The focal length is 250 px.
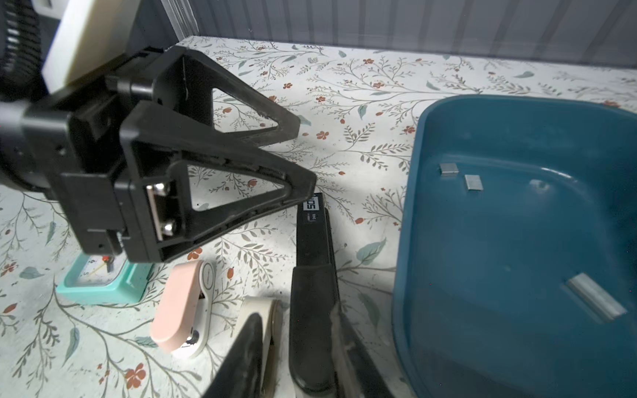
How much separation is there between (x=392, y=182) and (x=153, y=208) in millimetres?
226

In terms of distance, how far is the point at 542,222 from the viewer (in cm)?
22.6

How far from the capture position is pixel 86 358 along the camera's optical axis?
0.191m

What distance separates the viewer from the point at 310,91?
39.0 cm

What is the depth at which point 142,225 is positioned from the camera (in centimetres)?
9.6

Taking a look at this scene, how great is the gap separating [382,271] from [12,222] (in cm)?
44.6

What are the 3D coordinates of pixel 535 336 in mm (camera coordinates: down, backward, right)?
(84, -182, 141)

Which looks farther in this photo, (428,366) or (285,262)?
(285,262)

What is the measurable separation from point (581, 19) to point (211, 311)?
57.1cm

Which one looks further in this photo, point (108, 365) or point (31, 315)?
point (31, 315)

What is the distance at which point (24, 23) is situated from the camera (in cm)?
7.8

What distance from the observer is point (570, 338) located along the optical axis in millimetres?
180

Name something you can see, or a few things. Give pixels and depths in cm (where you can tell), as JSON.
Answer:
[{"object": "beige mini stapler", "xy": [253, 308]}, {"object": "long black stapler", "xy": [313, 245]}, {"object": "teal clock", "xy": [98, 279], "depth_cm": 20.4}, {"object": "pink mini stapler", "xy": [177, 306], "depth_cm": 17.4}]

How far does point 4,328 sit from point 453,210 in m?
0.422

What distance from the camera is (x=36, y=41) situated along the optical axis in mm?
82

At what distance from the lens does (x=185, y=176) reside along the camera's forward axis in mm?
103

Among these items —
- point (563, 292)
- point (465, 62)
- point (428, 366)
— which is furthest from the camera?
point (465, 62)

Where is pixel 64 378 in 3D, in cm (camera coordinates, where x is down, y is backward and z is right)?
(13.1, -18.4, -19.8)
